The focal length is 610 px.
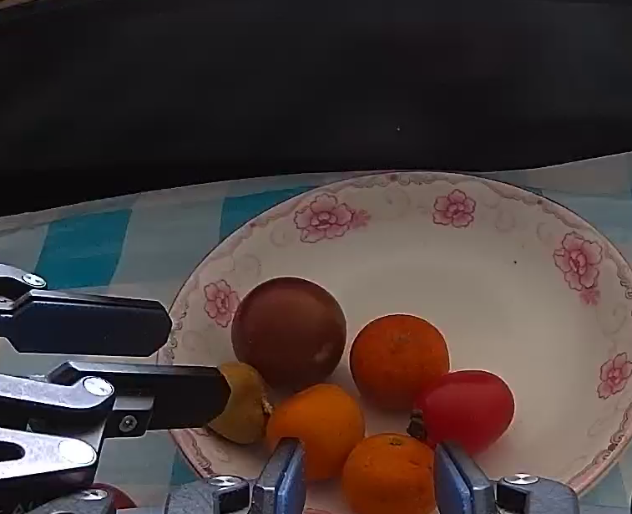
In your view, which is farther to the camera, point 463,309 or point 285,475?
point 463,309

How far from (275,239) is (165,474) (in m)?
0.112

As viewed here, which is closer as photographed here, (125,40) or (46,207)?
(125,40)

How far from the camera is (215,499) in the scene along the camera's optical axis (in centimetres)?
9.3

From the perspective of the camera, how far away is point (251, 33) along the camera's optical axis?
0.975ft

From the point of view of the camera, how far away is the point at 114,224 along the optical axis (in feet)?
1.135

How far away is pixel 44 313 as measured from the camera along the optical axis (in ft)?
0.541

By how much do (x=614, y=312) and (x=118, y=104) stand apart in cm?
27.7

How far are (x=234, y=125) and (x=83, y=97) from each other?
92 millimetres

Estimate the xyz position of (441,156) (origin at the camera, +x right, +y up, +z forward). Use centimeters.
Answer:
(6.7, 5.5, 33.0)

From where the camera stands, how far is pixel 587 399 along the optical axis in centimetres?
19.8

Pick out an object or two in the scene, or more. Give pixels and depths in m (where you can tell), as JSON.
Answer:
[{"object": "red tomato", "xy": [467, 409], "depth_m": 0.187}, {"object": "small yellow-brown fruit", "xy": [244, 403]}, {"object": "dark red fruit", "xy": [289, 333], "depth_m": 0.215}, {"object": "dark glass-topped table", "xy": [284, 48]}]

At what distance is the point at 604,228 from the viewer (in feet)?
0.903

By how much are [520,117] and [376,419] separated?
181 mm

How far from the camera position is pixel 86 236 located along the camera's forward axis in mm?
344

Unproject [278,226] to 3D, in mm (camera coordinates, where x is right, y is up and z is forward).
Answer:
(-17, 13, 278)

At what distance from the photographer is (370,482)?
0.567 feet
